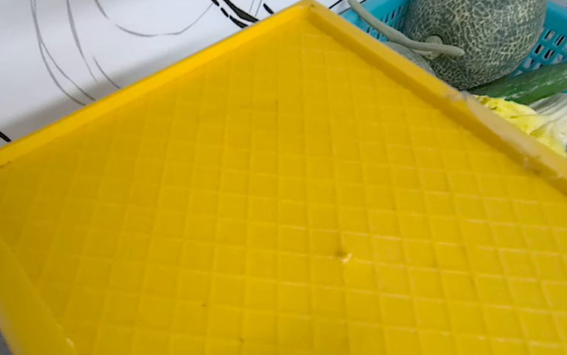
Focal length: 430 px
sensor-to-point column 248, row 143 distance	16.0 cm.
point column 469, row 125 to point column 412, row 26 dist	34.9 cm.
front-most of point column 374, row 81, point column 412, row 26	Point column 374, row 81.
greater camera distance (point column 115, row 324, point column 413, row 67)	Point column 413, row 67.
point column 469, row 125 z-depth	18.5 cm.
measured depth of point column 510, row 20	46.6 cm.
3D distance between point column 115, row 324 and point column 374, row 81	14.0 cm.
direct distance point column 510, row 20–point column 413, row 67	31.5 cm.
